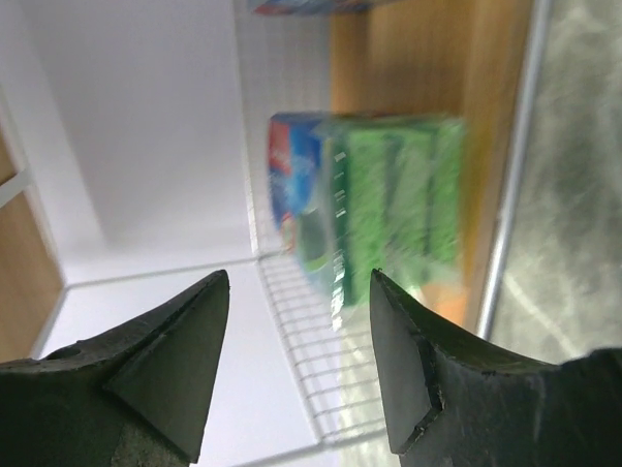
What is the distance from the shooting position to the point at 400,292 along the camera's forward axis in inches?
4.80

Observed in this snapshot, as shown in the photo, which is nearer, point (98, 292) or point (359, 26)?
point (359, 26)

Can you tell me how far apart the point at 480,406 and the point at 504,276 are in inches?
5.42

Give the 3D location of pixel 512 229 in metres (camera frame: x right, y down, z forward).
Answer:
(0.083, -0.001, 0.165)

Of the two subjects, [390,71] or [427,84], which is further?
[390,71]

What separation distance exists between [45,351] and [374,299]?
0.24 m

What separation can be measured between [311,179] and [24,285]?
0.701ft

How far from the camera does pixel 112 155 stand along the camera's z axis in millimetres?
311

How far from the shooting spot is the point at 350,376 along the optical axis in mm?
389

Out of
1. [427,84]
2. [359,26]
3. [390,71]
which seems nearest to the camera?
[427,84]

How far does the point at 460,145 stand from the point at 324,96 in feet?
0.58

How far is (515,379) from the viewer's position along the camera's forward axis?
0.04m

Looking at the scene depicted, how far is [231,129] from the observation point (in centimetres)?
32.3

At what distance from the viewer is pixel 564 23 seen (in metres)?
0.13

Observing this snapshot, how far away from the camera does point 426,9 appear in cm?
17.8

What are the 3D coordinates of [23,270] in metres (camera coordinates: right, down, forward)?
(-0.187, 0.024, 0.261)

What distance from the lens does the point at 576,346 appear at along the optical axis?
0.471 feet

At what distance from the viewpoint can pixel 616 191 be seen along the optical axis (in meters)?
0.12

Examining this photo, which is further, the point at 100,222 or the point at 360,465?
the point at 360,465

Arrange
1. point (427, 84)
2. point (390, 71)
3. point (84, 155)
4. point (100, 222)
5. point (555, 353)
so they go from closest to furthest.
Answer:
1. point (555, 353)
2. point (427, 84)
3. point (390, 71)
4. point (84, 155)
5. point (100, 222)

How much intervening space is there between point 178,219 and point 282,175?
0.536 feet

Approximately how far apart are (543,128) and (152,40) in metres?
0.26

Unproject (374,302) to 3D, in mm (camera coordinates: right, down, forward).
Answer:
(21, 23, 137)
